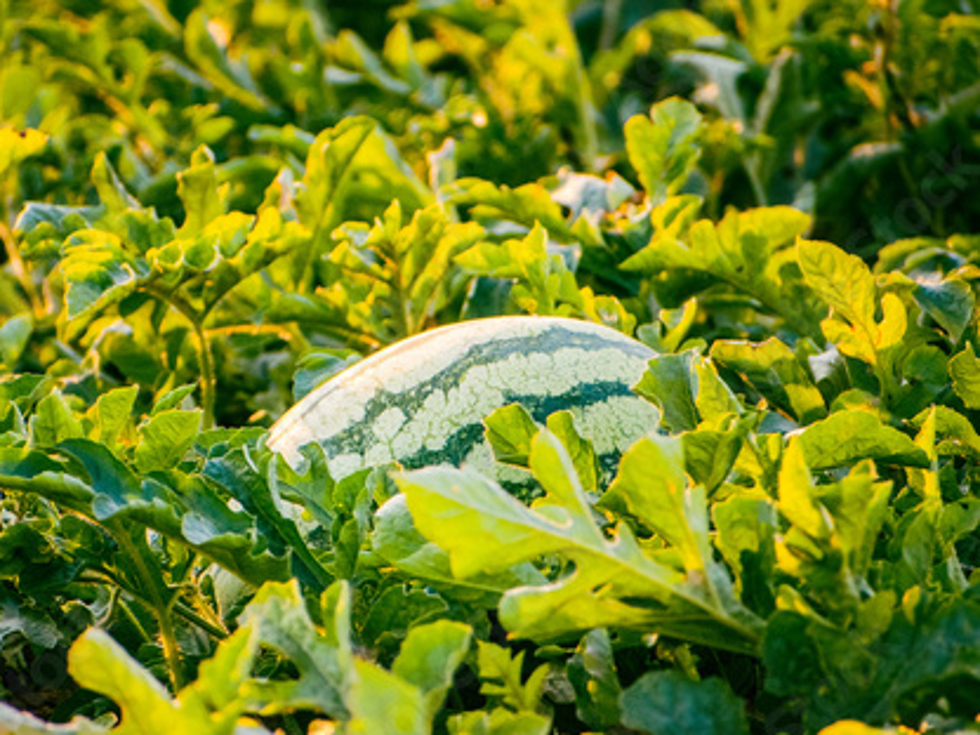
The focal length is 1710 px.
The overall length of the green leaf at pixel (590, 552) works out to 0.23 metres.
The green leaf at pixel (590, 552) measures 0.13 metres across.
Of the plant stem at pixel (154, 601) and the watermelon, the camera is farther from the watermelon.
